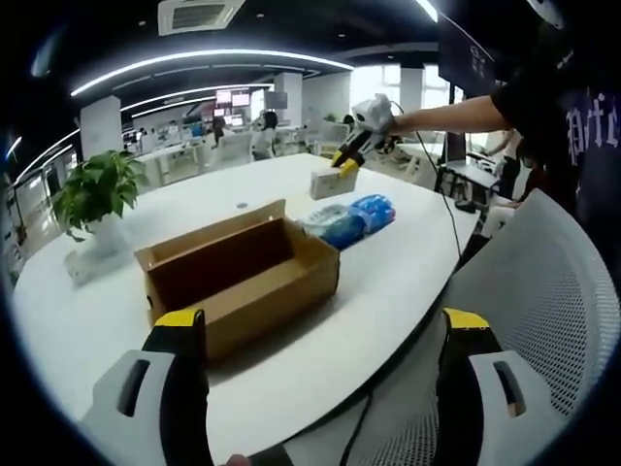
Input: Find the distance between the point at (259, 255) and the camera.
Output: The point at (259, 255) sits about 390 millimetres away.
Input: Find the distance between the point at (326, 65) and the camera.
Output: The point at (326, 65) sits about 4722 millimetres away.
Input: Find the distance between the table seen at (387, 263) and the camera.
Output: The table seen at (387, 263) sits about 418 millimetres away.
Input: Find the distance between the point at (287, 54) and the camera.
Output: The point at (287, 54) sits about 3579 millimetres away.
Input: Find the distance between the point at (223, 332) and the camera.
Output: The point at (223, 332) sits about 207 millimetres away.
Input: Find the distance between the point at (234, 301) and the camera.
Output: The point at (234, 301) sits about 319 millimetres away.
